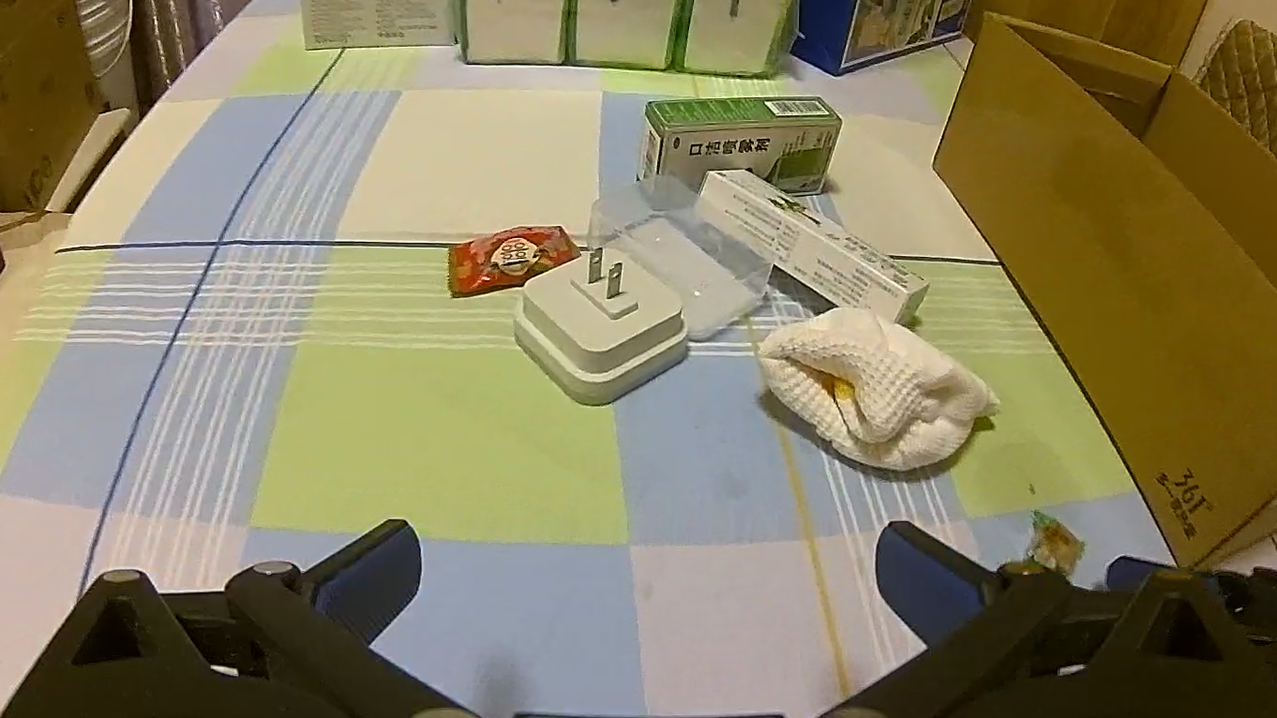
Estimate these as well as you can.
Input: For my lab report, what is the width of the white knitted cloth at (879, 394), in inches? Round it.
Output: Approximately 2 inches.
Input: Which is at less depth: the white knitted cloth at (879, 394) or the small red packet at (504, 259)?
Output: Should be the white knitted cloth.
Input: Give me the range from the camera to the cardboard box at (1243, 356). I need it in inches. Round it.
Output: Maybe 9 inches.
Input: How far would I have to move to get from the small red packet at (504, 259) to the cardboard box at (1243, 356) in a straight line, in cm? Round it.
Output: About 36 centimeters, straight-line.
